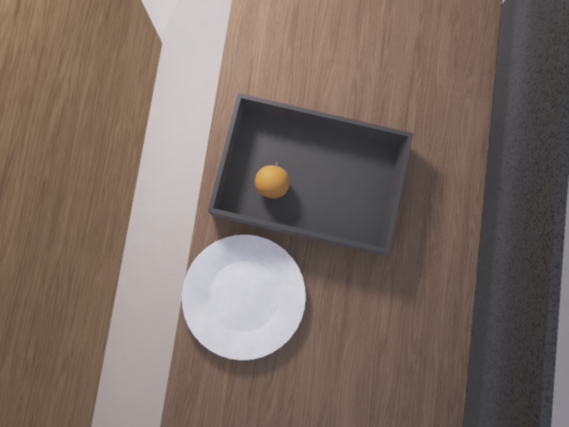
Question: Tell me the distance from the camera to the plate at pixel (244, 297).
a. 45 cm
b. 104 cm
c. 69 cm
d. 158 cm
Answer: b

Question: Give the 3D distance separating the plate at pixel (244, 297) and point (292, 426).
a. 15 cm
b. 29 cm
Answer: b

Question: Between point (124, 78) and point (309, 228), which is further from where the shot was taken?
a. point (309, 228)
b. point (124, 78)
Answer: b

